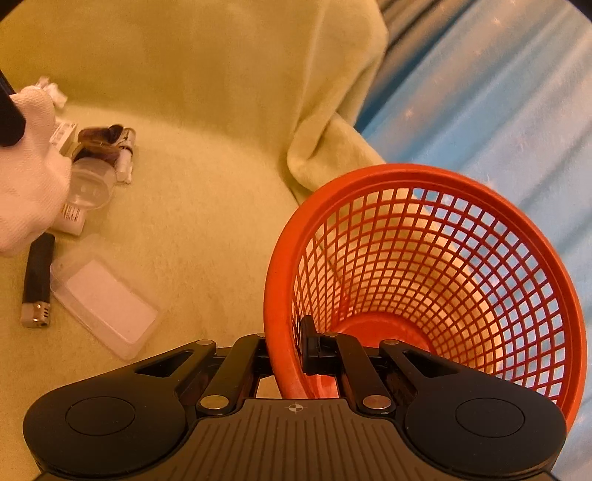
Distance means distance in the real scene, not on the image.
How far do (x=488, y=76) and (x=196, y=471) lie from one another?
2.132 feet

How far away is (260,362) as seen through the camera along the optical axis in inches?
3.37

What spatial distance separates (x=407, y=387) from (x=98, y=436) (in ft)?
0.244

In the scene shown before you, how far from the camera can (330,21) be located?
0.309m

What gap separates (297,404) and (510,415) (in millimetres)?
50

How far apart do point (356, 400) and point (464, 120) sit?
0.554 metres

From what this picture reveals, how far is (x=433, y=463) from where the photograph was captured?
3.5 centimetres

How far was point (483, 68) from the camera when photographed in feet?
1.200

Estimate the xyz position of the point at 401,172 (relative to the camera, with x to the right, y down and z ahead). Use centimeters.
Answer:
(5.5, -4.4, 13.5)

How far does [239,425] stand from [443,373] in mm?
57

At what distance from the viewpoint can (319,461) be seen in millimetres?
39

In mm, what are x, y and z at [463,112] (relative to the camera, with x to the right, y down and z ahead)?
(323, -277, 416)

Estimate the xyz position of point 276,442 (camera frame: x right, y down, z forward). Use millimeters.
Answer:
(-4, 35, 44)

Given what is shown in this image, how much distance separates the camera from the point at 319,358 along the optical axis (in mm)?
88

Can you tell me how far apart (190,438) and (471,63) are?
643mm

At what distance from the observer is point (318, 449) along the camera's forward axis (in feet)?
0.137

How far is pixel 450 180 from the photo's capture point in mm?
133

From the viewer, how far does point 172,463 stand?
3.5cm
